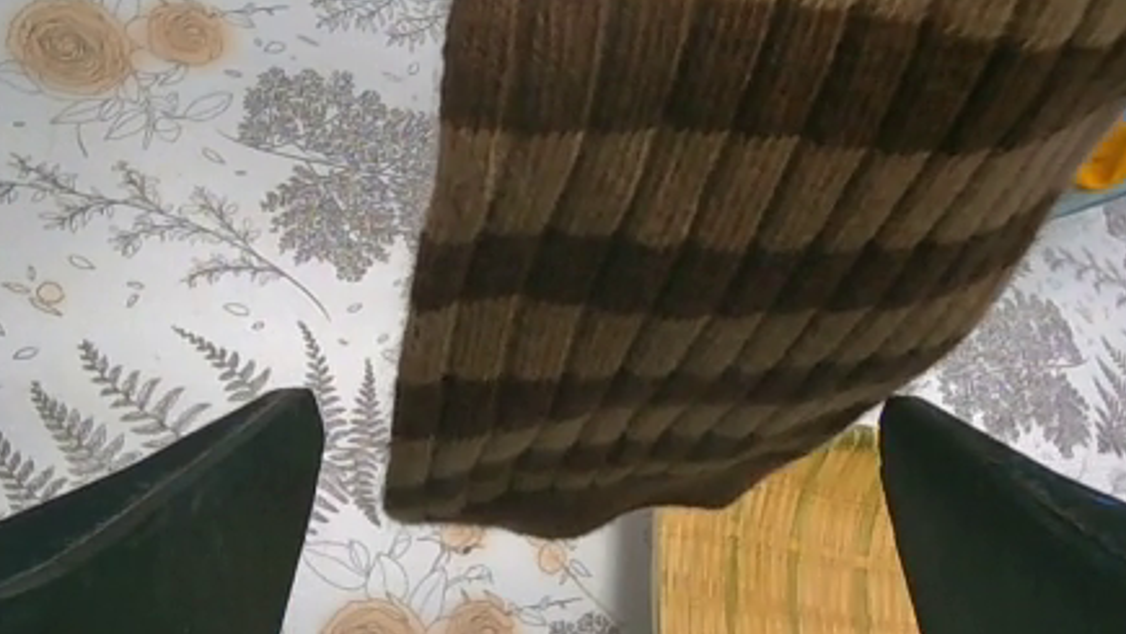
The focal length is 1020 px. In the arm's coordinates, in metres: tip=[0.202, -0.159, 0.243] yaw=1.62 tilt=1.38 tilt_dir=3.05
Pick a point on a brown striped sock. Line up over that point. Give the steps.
Brown striped sock: at (808, 9)
Going straight down, the gripper lands at: (596, 419)
Offset right in the picture ≈ -0.036 m (measured parallel to the ground, though from here the point appears right of the landing spot)
Offset up in the picture ≈ 0.001 m
Picture right, in the arm's axes = (cos(yaw), sin(yaw)) = (cos(1.62), sin(1.62)) = (-0.049, 0.999)
Picture up, in the arm's axes = (-sin(yaw), cos(yaw)) = (-0.999, -0.049)
Move = offset right × picture right + offset up × picture up = -0.036 × (-0.049, 0.999) + 0.001 × (-0.999, -0.049) = (0.001, -0.036) m
Goal = tip + move = (0.202, -0.159) + (0.001, -0.036) = (0.203, -0.195) m
Distance to move = √(0.001² + (-0.036)²) = 0.036 m
Lined up before moving (within 0.02 m)? 0.036 ≥ 0.02, so no
